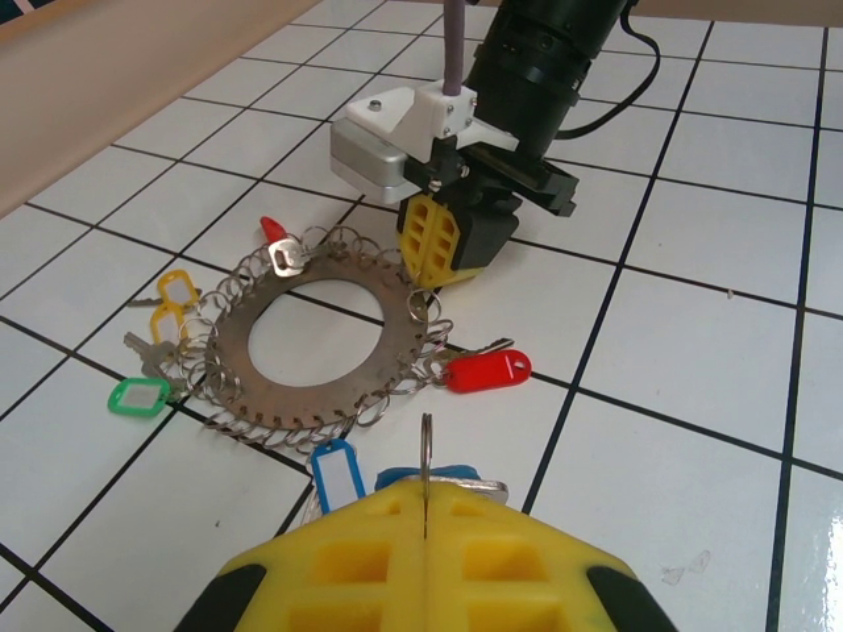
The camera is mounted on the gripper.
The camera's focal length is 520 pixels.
Q: Before the grasp: does the red key fit within a 4cm grip aperture? Format: JSON
A: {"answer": true}
Q: How long is the red key, measured along its longest visible side? Answer in cm. Format: JSON
A: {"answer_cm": 5.0}
Q: How far away from the viewer does the red key sit? Answer in cm. Format: JSON
A: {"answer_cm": 28.2}
Q: Measure how far the blue-framed tag @ (x=336, y=472) and the red key @ (x=489, y=370) are from each other. Answer in cm. Format: JSON
A: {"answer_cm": 9.6}
